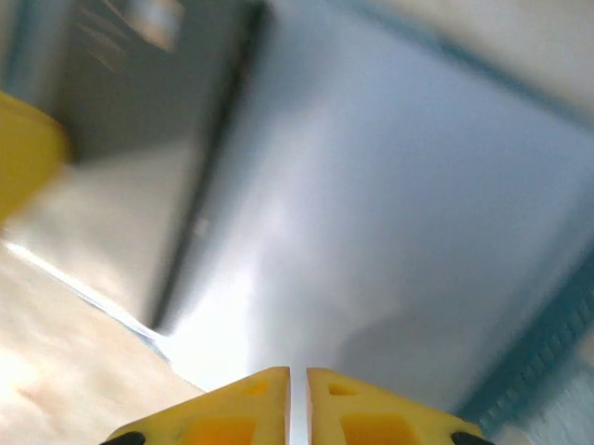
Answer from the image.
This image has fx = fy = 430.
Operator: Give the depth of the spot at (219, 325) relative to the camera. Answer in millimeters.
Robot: About 114 millimeters from the camera.
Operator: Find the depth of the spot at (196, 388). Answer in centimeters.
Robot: 11.9 centimeters or so.
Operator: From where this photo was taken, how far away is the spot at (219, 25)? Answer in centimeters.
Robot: Approximately 9.7 centimeters.
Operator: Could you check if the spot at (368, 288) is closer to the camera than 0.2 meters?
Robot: Yes
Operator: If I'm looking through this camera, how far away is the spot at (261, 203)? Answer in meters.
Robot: About 0.105 meters from the camera.
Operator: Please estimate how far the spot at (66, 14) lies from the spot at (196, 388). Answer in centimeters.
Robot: Around 10.8 centimeters, point to point.
